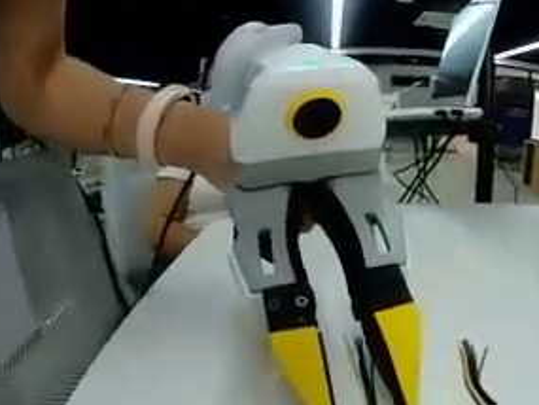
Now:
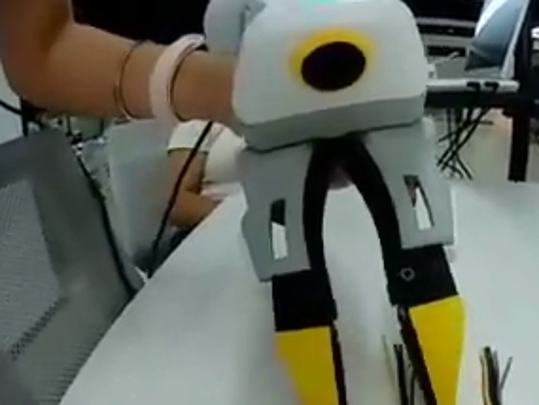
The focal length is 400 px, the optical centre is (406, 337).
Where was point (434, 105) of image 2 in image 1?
[402, 134]
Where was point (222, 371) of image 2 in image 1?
[225, 370]
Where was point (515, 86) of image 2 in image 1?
[479, 113]
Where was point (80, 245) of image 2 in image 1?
[80, 259]
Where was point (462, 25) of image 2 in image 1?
[426, 55]
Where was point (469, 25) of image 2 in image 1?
[434, 55]
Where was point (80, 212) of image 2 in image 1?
[80, 229]
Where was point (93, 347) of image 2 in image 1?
[94, 356]
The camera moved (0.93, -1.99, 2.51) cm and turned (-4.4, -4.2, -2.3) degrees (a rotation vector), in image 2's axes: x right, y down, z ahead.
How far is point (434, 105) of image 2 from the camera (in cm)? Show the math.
Match in image 1: (402, 134)
Lens distortion: too large to triangulate
Estimated depth ≈ 50.8 cm
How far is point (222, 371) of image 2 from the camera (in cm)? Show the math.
Match in image 1: (225, 370)
Lens distortion: too large to triangulate
Estimated depth ≈ 20.0 cm
